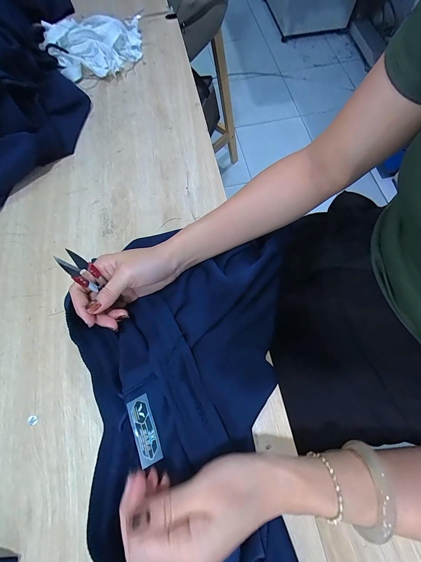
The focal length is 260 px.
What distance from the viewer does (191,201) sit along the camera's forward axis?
42.9cm

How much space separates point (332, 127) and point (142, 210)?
0.285 m

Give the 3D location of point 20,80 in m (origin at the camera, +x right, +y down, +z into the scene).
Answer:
(-0.300, -0.316, 0.418)

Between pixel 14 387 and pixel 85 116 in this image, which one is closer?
pixel 14 387

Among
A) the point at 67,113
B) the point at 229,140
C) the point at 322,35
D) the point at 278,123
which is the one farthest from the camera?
the point at 322,35

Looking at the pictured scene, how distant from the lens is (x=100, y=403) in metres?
0.298

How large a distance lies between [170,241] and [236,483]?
252 millimetres

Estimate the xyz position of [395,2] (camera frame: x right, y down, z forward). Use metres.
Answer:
(1.096, -1.650, 1.569)

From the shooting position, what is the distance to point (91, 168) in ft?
1.489

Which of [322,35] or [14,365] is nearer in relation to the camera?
[14,365]

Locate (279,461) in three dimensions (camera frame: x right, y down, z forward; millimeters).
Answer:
(59, 152, 223)

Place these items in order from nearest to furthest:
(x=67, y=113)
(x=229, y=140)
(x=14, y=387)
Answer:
(x=14, y=387), (x=67, y=113), (x=229, y=140)

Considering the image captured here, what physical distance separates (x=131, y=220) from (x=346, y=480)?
404 mm

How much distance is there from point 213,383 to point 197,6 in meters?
0.938

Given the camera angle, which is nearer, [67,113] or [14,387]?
[14,387]

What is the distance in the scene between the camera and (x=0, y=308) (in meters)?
0.368

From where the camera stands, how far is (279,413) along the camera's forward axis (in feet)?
1.051

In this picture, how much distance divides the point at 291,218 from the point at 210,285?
0.148 meters

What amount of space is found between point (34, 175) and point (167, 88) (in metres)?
0.301

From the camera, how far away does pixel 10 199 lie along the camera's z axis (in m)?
0.429

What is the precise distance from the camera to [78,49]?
516 mm

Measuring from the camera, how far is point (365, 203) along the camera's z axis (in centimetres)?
43.0

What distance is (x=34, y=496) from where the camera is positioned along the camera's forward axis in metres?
0.292
